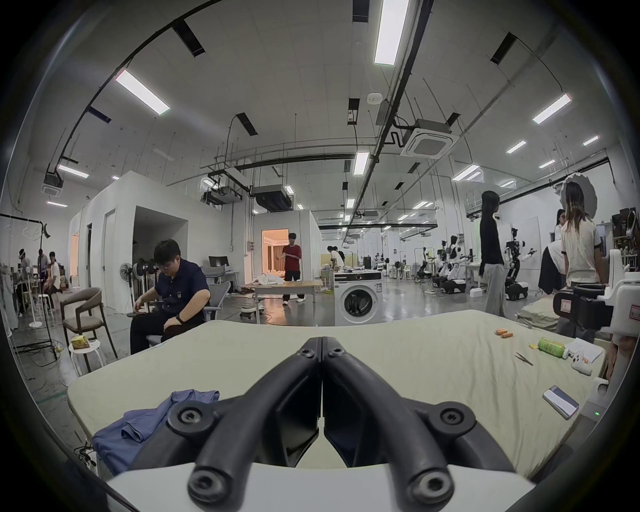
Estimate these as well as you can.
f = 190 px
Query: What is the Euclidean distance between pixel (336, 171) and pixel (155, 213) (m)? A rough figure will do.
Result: 7.4
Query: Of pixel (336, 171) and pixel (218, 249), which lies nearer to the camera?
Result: pixel (218, 249)
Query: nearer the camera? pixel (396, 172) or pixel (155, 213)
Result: pixel (155, 213)
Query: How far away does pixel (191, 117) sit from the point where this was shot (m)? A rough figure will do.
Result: 3.8
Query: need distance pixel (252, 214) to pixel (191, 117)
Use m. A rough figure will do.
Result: 4.3
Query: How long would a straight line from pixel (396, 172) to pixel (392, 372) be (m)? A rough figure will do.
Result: 9.4
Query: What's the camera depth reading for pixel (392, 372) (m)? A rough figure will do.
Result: 0.6
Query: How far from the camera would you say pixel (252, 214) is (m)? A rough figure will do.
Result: 7.1
